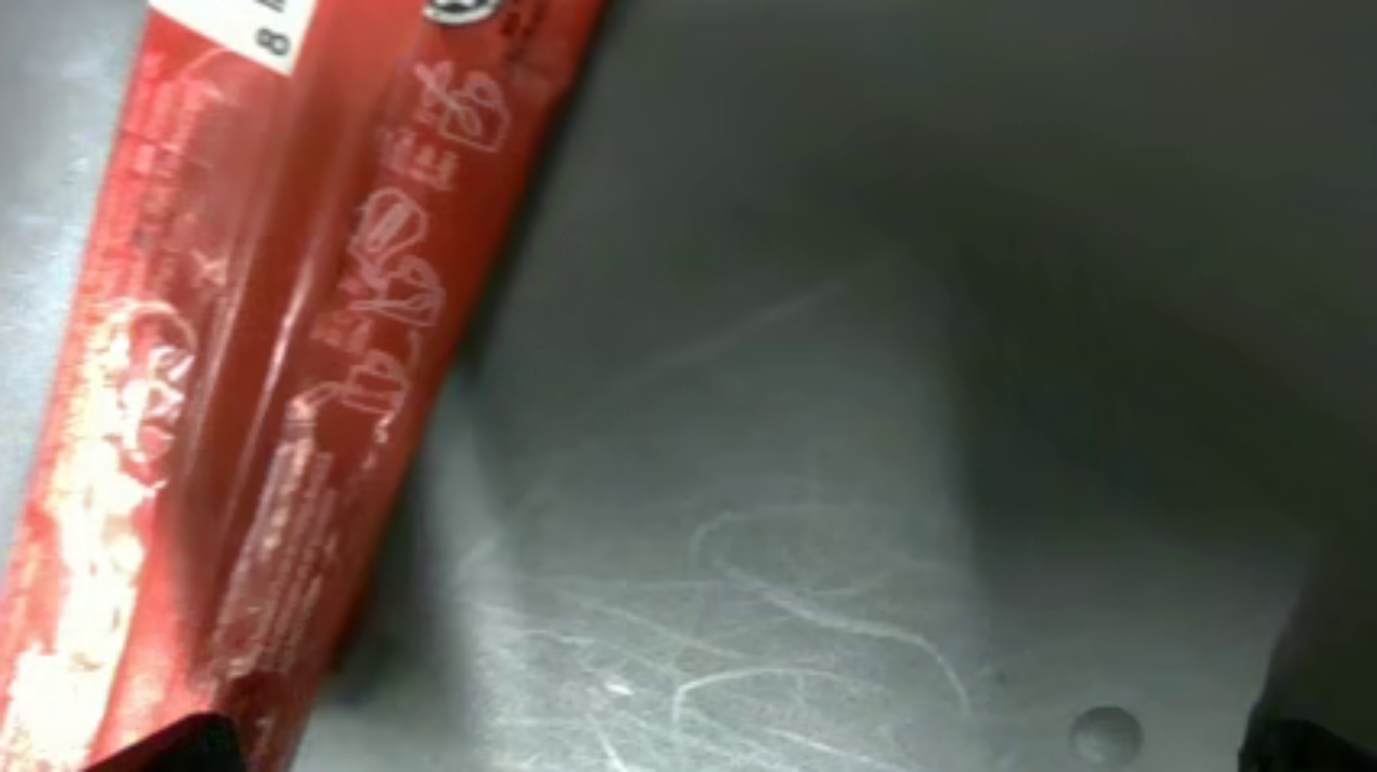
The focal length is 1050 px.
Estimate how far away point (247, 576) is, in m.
0.094
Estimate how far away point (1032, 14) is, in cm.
8.0
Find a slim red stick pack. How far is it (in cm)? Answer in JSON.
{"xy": [353, 69], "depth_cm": 8.1}
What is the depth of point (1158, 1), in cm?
7.9
